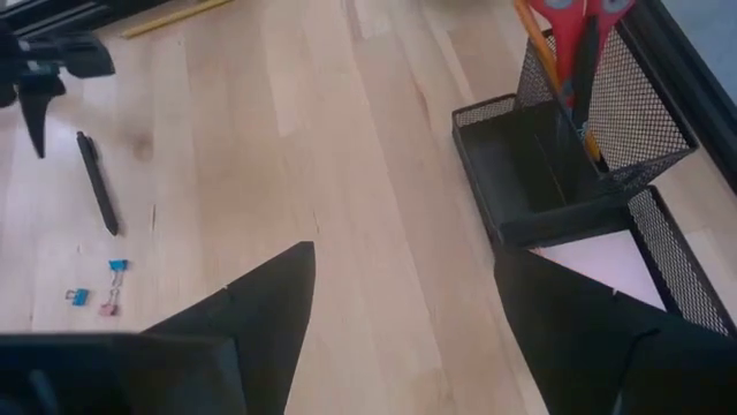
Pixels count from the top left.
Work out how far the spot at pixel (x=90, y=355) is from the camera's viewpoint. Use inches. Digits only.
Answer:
1.4
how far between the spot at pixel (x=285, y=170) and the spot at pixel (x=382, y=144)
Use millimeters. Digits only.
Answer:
97
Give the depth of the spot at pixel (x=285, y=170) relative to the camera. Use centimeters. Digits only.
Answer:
35.7
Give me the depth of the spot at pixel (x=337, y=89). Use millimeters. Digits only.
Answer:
374
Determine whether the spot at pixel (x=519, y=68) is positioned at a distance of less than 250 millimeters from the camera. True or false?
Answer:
false
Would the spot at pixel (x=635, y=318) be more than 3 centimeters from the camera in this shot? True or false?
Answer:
true
